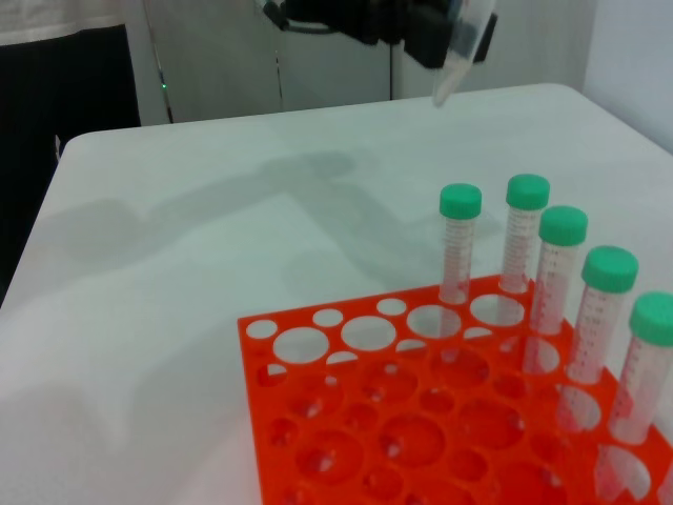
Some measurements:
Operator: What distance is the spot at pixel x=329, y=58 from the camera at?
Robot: I'd estimate 2027 millimetres.
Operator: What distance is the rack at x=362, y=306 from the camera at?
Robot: I'd estimate 366 millimetres.
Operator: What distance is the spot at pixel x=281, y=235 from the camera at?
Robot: I'd estimate 546 millimetres.
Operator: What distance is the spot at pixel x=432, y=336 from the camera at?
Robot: I'd estimate 363 millimetres.
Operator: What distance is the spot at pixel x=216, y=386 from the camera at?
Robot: I'd estimate 401 millimetres.
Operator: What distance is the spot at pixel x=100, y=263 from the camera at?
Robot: I'd estimate 515 millimetres.
